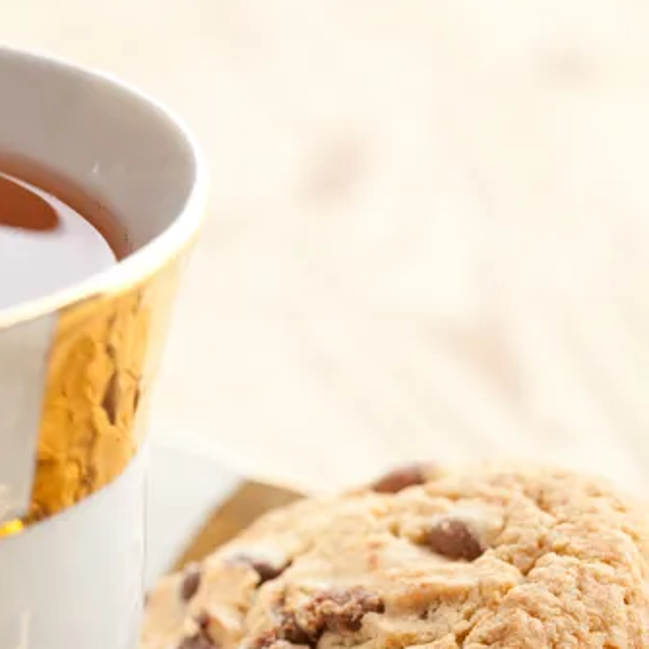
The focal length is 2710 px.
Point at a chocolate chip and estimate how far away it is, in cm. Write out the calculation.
Position in the image: (330, 615)
Opposite edges: (281, 632), (380, 597)
Size in pixels = sqrt((380 - 281)^2 + (632 - 597)^2) = 105 px
Physical size: about 1.2 cm
Distance from the camera = focal length * physical size / size in pixels = 2710 * 1.2 / 105 = 31.0 cm
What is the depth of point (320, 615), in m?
0.31
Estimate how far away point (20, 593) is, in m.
0.28
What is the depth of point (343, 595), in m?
0.31
